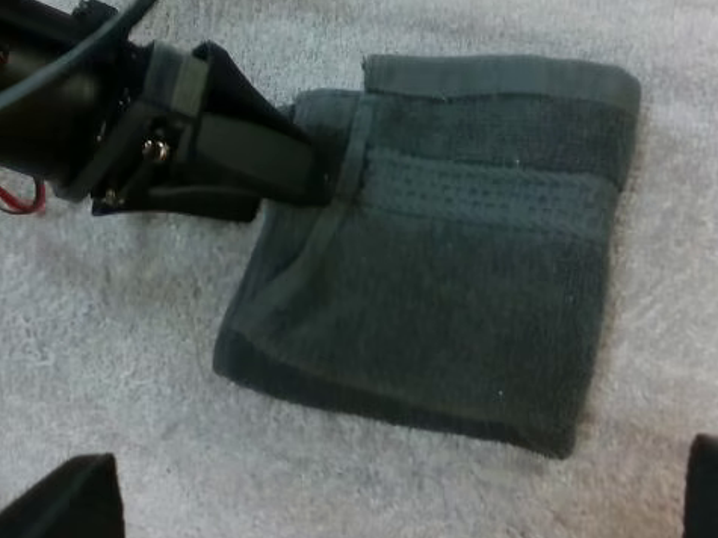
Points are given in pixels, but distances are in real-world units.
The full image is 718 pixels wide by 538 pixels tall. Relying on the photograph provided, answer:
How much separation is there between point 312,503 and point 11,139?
18.6 cm

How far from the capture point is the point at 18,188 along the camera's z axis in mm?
470

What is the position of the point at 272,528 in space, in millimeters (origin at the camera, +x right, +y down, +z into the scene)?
(-36, 109, 384)

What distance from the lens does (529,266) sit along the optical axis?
0.371 meters

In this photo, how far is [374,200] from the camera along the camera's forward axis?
1.306ft

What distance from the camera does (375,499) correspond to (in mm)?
376

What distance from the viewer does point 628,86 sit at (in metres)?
0.389

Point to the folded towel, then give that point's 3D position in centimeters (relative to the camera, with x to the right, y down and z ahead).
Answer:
(457, 266), at (4.0, -0.1, 37.9)

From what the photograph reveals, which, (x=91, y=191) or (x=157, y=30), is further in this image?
(x=157, y=30)

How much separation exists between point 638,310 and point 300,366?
14.0 centimetres

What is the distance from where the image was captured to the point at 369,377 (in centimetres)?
37.9

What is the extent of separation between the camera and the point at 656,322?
365 mm

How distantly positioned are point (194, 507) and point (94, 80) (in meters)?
0.186

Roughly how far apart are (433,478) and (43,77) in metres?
0.211

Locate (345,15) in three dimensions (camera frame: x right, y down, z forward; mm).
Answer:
(-7, -121, 446)

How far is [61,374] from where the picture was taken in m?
0.433
